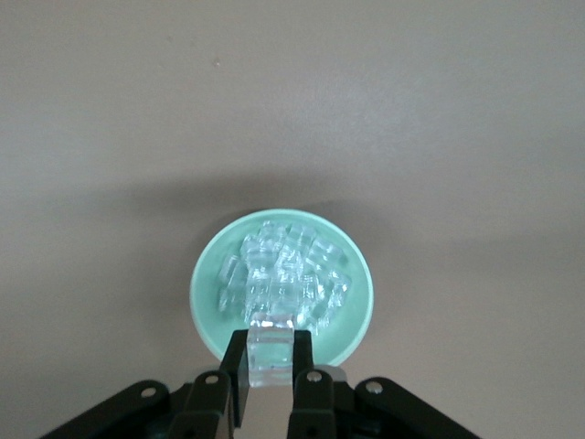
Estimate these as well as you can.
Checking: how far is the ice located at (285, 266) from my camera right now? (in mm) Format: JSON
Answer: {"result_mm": 288}
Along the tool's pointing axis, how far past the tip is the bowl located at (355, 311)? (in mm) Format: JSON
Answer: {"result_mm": 110}
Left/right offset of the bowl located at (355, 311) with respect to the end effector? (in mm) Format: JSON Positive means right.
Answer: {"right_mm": 59}
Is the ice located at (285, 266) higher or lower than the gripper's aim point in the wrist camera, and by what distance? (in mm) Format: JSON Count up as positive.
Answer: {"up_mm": 8}
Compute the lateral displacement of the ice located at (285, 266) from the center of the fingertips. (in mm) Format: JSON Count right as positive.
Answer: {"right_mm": 5}
